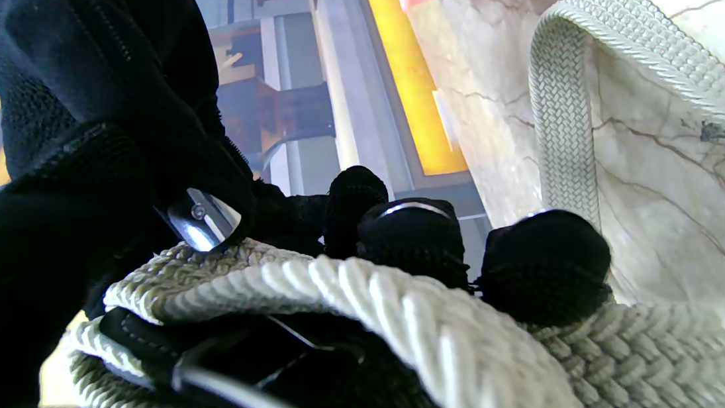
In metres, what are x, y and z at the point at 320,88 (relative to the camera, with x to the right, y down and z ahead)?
(-0.070, -0.190, 0.601)

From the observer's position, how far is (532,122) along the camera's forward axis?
29.9 cm

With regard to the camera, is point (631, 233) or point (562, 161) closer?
point (631, 233)

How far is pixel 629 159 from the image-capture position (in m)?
0.197

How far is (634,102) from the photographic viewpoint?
0.185 meters

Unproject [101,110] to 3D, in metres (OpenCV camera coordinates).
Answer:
(-0.059, -0.021, 0.081)

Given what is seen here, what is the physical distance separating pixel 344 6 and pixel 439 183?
41.9 cm

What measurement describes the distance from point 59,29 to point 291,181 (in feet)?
1.425

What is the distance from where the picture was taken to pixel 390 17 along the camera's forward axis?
68.2cm

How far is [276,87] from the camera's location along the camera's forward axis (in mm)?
607

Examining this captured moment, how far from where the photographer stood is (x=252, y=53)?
651 mm

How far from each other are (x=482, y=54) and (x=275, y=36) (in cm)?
43.9

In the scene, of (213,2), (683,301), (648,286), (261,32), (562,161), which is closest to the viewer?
(683,301)

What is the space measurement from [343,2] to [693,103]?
67.9 centimetres

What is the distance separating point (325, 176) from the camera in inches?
20.32

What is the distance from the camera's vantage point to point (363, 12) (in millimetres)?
690

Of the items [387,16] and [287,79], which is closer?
[287,79]
